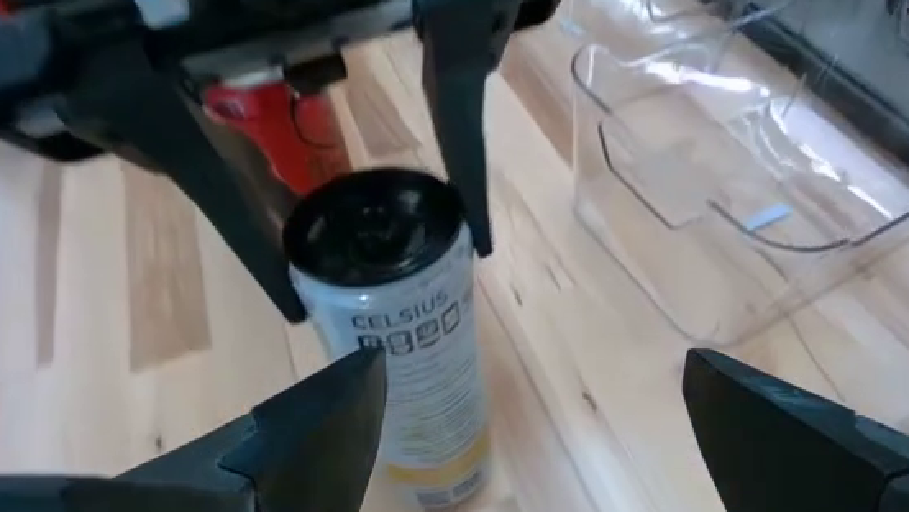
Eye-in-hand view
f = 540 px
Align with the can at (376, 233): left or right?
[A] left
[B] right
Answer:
A
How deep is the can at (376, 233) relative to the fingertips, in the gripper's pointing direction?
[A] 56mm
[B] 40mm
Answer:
A
